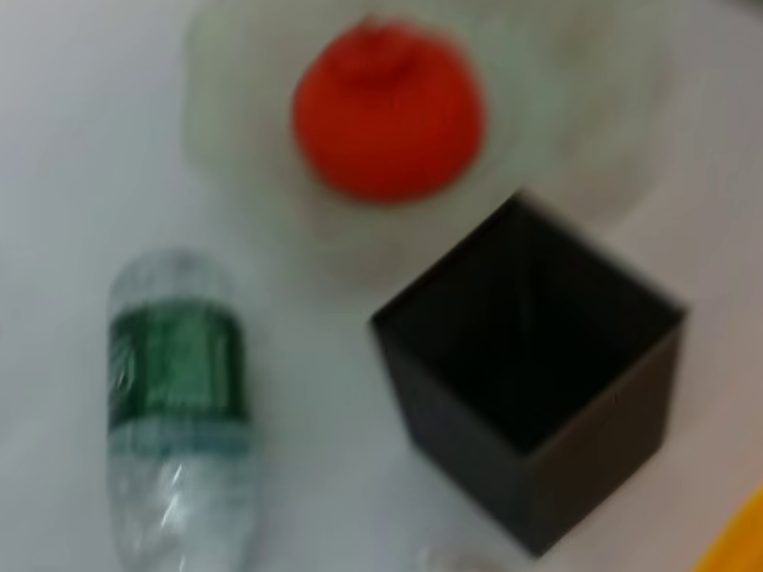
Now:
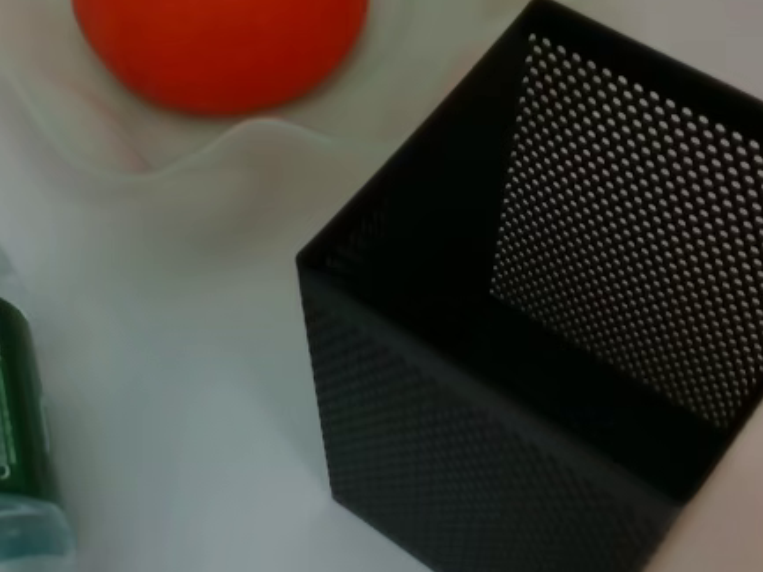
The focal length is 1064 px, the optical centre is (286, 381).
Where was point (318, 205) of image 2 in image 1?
[430, 263]
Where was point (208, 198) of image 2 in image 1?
[363, 251]
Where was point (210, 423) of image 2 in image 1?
[342, 394]
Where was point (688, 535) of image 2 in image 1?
[617, 496]
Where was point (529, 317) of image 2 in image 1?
[543, 352]
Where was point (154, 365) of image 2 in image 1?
[314, 354]
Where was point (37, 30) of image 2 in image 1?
[270, 137]
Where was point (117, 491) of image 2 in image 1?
[283, 427]
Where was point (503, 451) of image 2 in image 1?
[459, 426]
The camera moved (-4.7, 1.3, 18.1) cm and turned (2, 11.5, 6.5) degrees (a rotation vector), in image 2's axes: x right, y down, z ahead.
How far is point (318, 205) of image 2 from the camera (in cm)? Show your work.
Same point in image 1: (430, 263)
Lens distortion: small
Corrected for the turn = (430, 263) rotated by (-2, -11.5, -6.5) degrees = (204, 298)
Parallax in x = 204 - 318 = -114 px
Pixels from centre = 204 - 286 = -82 px
Depth = (focal length · move right - pixels from centre · move ahead) / parallax = (1064 · (-4.7) - (-82) · 18.1) / (-114) = (-5000.8 - (-1484.2)) / (-114) = -3516.6 / (-114) = 30.8 cm
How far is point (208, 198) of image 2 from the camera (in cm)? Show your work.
Same point in image 1: (363, 251)
Lens distortion: small
Corrected for the turn = (363, 251) rotated by (-2, -11.5, -6.5) degrees = (136, 292)
Parallax in y = 292 - 198 = 94 px
Pixels from centre = 292 - 381 = -89 px
Depth = (focal length · move down - pixels from centre · move ahead) / parallax = (1064 · 1.3 - (-89) · 18.1) / 94 = (1383.2 - (-1610.9)) / 94 = 2994.1 / 94 = 31.9 cm
